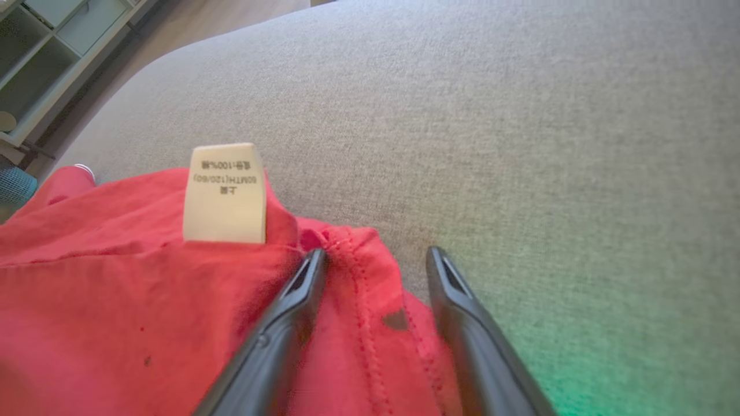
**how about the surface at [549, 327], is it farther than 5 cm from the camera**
Yes

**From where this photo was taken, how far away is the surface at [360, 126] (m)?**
About 0.163 m

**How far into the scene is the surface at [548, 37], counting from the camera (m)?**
About 0.148 m

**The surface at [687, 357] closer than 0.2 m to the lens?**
Yes

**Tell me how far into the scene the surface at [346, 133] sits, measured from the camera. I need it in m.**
About 0.165 m

